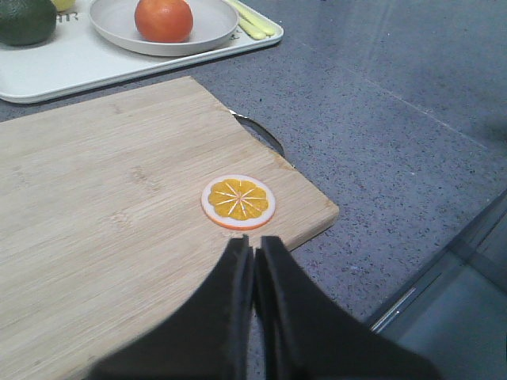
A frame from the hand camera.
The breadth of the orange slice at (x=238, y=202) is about 57 millimeters.
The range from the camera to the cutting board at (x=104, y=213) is 287 millimeters.
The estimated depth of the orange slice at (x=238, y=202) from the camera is 301 millimeters.
